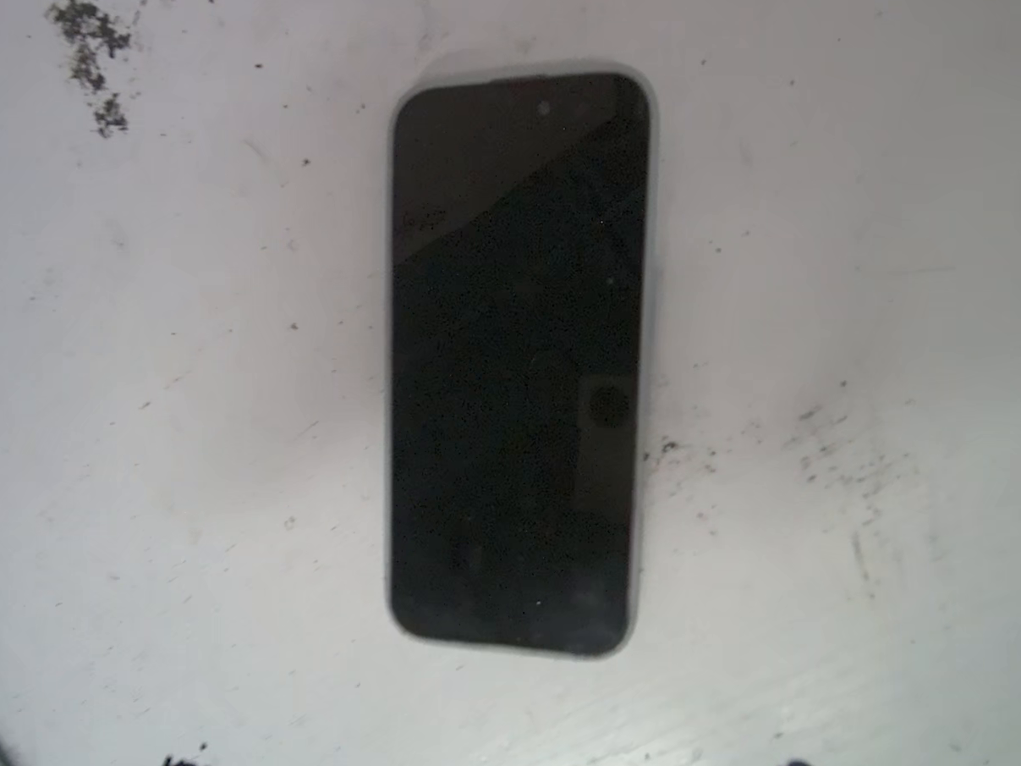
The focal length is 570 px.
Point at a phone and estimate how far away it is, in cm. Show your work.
Pixel: (521, 159)
Edges: (391, 358), (639, 364)
Span in the image = √((639 − 391)² + (364 − 358)²) = 248 px
True span ≈ 7.0 cm
Distance from the camera = focal length × true span / span in the image = 570 × 7.0 / 248 = 16.1 cm
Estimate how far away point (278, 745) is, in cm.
19.3
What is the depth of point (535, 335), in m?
0.16
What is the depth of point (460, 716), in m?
0.18
